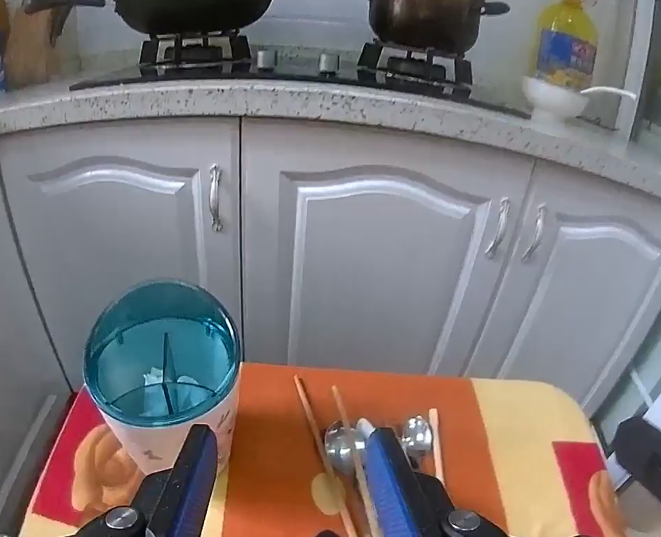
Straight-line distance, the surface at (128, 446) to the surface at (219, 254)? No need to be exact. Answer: 45 cm
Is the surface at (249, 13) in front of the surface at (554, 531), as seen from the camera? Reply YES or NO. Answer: NO
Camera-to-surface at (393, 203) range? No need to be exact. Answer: 65 cm
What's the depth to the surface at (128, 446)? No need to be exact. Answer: 28 cm
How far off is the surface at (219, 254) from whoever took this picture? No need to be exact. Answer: 70 cm
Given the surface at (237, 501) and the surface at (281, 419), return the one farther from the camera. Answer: the surface at (281, 419)
